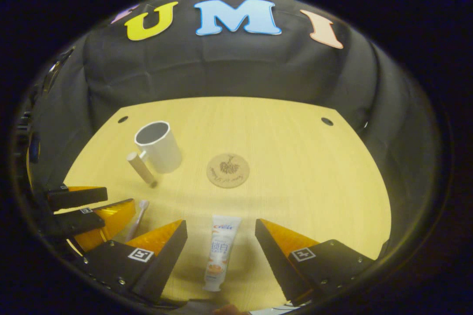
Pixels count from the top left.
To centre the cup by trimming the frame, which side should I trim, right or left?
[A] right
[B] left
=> [A]
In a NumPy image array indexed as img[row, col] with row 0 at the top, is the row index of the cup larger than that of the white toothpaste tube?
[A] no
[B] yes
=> [A]
